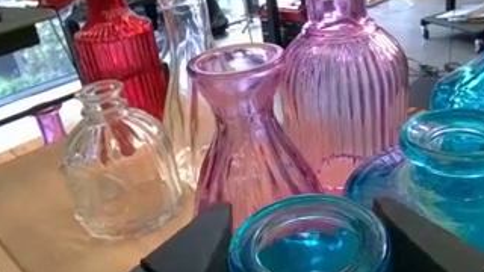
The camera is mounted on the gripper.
Which sideways error, right or left from the camera's view, does the red vase have when the gripper is the reference? -> left
Would you be wrong to say the red vase is in neither the centre nor the left of the picture? -> yes
